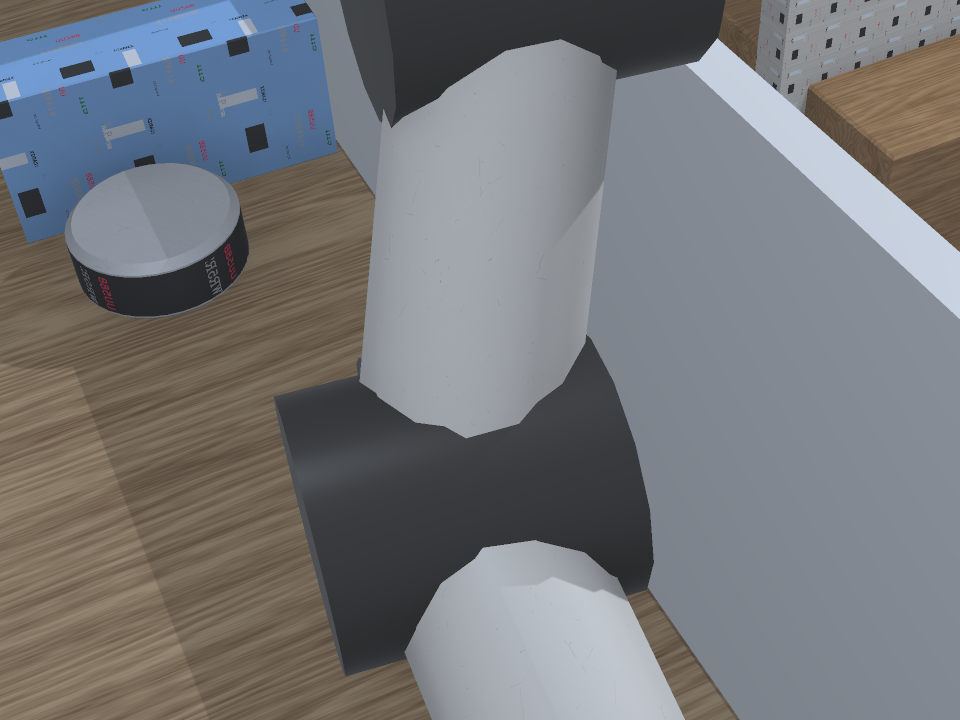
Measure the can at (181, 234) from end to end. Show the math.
Actual size ≈ 8.2 cm
Endpoints: (73, 261), (242, 219)
Size in pixels = √((242 − 73)² + (261 − 219)²) = 174 px
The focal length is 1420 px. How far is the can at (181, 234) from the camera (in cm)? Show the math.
Depth = focal length × actual size / size in pixels = 1420 × 8.2 / 174 = 66.9 cm
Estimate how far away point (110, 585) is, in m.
0.576
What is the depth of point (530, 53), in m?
0.262
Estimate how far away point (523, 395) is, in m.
0.275
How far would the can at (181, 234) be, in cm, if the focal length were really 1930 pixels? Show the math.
Depth = focal length × actual size / size in pixels = 1930 × 8.2 / 174 = 91.0 cm
